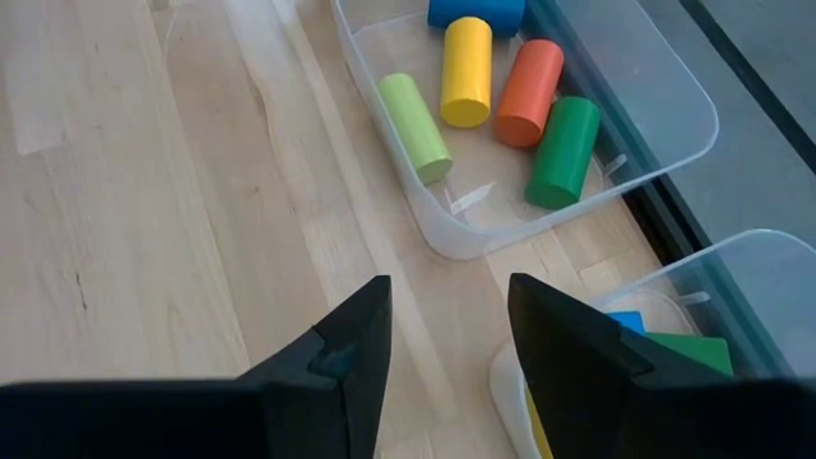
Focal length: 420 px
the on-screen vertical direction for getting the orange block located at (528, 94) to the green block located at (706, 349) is down
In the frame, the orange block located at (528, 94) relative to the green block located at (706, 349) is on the left.
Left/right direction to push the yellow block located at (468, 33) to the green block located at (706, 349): right.
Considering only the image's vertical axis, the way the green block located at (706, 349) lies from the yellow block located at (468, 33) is down.
